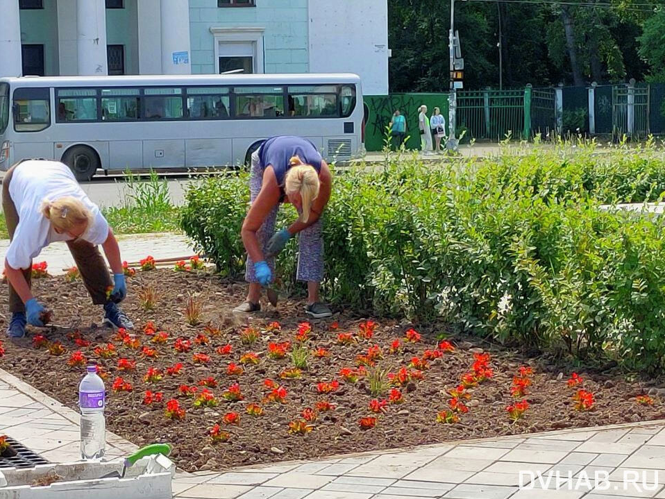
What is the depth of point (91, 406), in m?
5.031
